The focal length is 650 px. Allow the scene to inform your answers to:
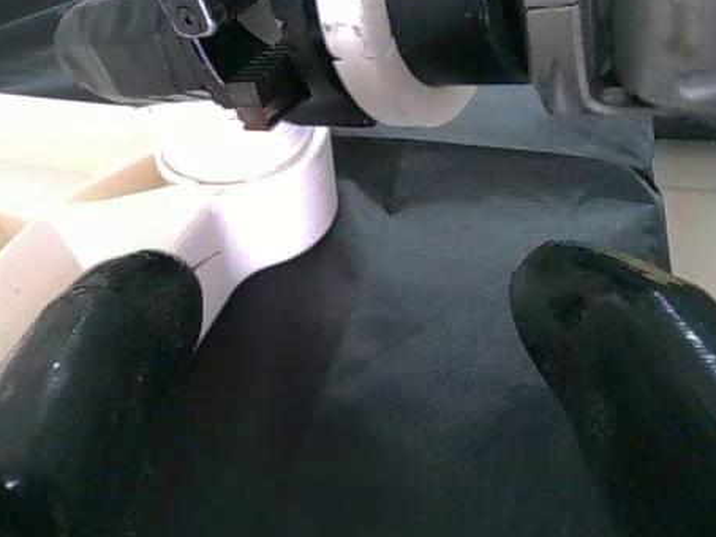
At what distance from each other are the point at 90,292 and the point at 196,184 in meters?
0.112

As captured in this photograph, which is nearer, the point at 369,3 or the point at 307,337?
the point at 369,3

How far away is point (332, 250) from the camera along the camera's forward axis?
22.3 centimetres

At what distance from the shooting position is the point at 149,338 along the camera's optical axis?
0.076m

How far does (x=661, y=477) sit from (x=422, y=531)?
92 mm

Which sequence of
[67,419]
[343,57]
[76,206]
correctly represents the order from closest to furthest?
1. [67,419]
2. [343,57]
3. [76,206]

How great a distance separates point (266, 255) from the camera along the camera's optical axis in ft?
0.670

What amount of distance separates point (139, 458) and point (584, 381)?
0.056 metres

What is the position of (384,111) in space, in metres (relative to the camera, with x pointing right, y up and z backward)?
(0.005, 0.029, -0.119)

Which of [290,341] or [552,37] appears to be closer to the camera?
[552,37]

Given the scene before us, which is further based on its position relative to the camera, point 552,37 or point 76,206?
point 76,206

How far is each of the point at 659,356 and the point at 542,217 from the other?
15.7 centimetres

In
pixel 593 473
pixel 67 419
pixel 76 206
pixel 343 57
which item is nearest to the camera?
pixel 67 419

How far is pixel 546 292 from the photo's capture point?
9.2 cm

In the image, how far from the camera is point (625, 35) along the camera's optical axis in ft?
0.302

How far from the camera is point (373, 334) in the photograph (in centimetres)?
19.5

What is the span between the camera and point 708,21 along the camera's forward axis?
8.2 centimetres

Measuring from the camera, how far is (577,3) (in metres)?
0.090

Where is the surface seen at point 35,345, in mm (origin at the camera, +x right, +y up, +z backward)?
(-35, -8, -66)

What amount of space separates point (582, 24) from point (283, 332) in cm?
13.3

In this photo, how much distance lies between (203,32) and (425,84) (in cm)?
4.2

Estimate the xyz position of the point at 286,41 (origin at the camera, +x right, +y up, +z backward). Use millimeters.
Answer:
(-13, 41, -115)

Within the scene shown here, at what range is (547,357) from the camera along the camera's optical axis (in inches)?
3.73
